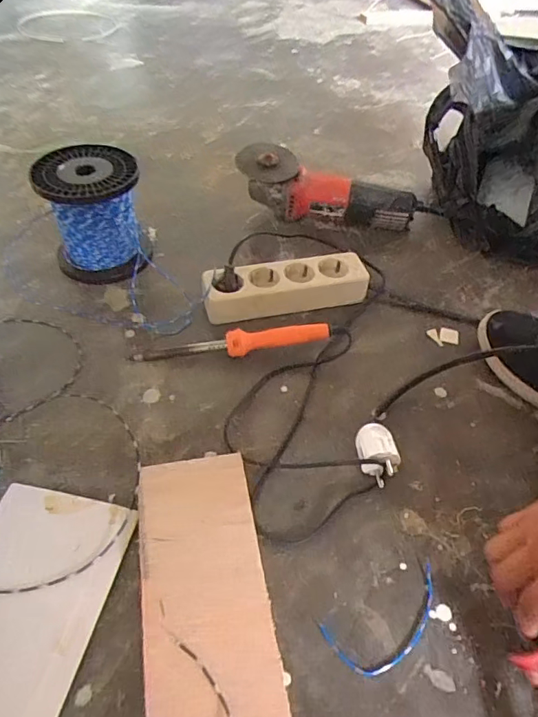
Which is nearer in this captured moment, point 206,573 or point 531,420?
point 206,573

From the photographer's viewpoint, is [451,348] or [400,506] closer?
[400,506]

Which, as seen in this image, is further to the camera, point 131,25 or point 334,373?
point 131,25

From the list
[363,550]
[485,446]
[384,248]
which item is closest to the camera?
[363,550]

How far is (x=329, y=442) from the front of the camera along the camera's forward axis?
0.486m

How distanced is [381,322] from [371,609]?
0.330 m

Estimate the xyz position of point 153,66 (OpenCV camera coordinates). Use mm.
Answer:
(-268, -680, 1125)

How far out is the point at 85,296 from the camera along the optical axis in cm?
60.4

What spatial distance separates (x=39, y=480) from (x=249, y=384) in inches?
8.73

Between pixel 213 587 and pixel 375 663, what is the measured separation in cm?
13.3

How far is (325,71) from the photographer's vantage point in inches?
46.14

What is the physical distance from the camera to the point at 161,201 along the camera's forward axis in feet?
2.426

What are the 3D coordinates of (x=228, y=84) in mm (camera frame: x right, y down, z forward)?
(-87, -590, 1042)

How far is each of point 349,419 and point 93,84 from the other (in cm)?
94.2

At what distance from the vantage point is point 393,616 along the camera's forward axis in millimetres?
382

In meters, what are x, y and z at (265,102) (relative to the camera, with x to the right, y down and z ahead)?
(-0.008, -0.538, 1.014)

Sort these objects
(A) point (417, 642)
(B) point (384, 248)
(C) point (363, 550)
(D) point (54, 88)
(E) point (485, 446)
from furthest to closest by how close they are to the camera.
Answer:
(D) point (54, 88), (B) point (384, 248), (E) point (485, 446), (C) point (363, 550), (A) point (417, 642)

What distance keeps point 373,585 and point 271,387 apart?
0.707ft

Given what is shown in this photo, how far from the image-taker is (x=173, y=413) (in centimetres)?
49.6

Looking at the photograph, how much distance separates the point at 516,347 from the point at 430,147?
405mm

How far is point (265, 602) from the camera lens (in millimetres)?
368

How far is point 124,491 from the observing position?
0.438 m

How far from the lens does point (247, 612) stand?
36.2 centimetres
